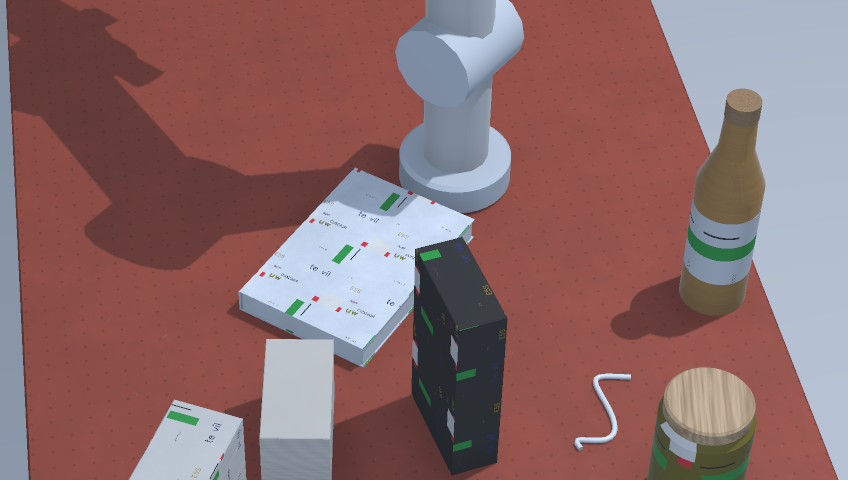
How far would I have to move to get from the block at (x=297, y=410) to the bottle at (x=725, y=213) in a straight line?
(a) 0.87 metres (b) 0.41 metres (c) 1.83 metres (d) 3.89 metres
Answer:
b
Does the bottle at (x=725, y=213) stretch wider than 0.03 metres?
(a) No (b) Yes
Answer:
b
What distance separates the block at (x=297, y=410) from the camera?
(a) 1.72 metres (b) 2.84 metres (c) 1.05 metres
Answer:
a
